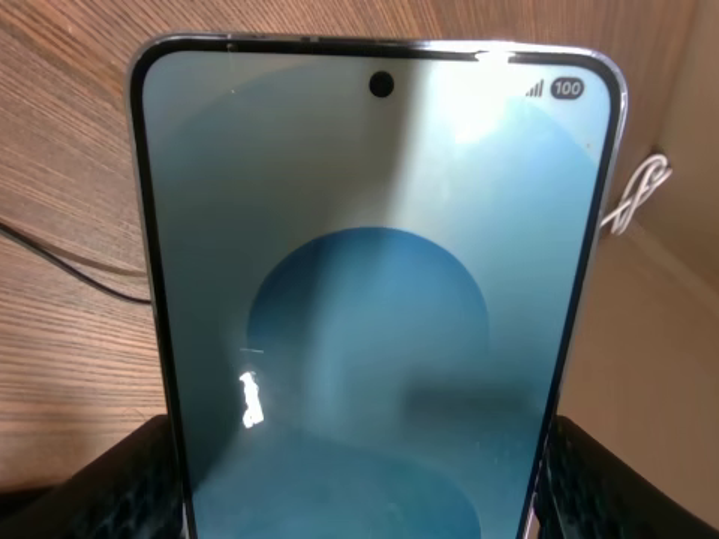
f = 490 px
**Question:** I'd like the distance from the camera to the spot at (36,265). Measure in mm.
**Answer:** around 258mm

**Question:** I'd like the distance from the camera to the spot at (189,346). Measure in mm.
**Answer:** around 78mm

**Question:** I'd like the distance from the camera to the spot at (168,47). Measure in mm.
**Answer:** around 63mm

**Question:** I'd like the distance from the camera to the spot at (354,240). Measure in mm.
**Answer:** around 74mm

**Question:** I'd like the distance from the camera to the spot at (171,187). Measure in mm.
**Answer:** around 70mm

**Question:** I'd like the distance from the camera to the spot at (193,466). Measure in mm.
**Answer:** around 86mm

